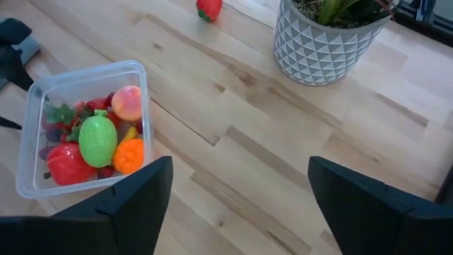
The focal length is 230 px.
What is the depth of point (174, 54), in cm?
40.7
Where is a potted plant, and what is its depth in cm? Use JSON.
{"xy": [328, 29], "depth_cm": 25.7}
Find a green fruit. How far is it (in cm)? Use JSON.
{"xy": [98, 137], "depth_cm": 29.9}
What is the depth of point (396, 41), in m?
0.38
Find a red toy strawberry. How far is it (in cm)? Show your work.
Pixel: (213, 10)
Edges: (198, 10), (219, 10)
Size in pixels = 219 - 198 = 21 px
Actual size: about 3.7 cm
Distance from the camera = focal length * actual size / size in pixels = 230 * 3.7 / 21 = 40.5 cm
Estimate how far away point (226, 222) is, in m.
0.31
